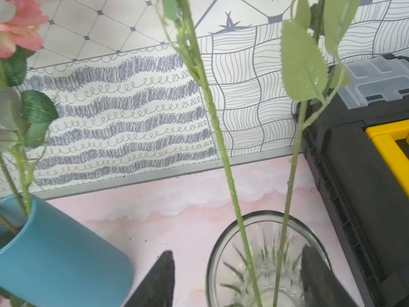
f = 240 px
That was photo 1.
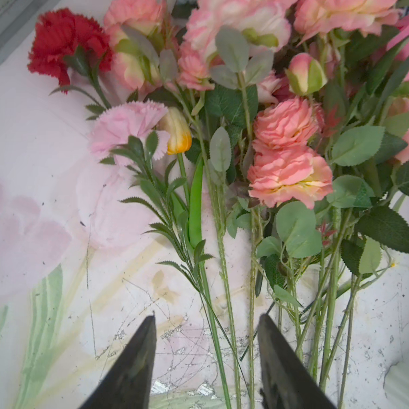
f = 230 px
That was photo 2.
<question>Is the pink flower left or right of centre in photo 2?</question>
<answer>Right</answer>
